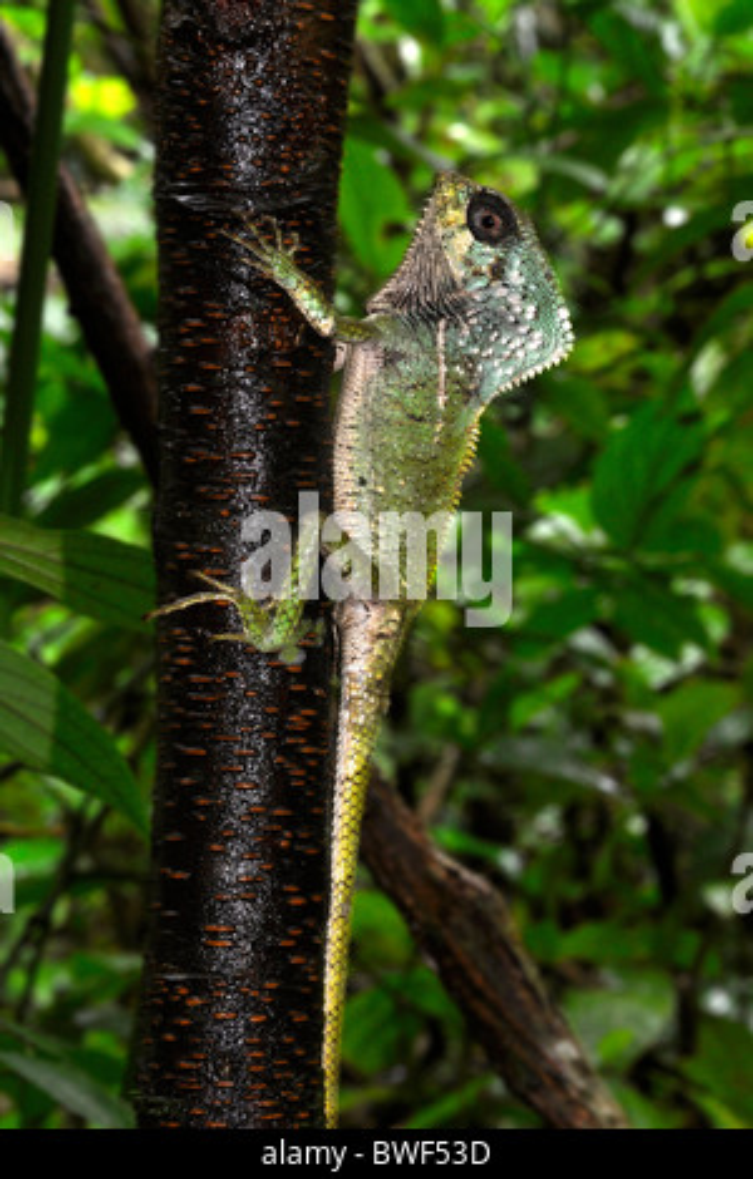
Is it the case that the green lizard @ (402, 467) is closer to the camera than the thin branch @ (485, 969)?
yes

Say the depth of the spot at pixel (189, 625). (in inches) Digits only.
12.3

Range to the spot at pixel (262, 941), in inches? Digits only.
12.2

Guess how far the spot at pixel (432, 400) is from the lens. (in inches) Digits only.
14.9

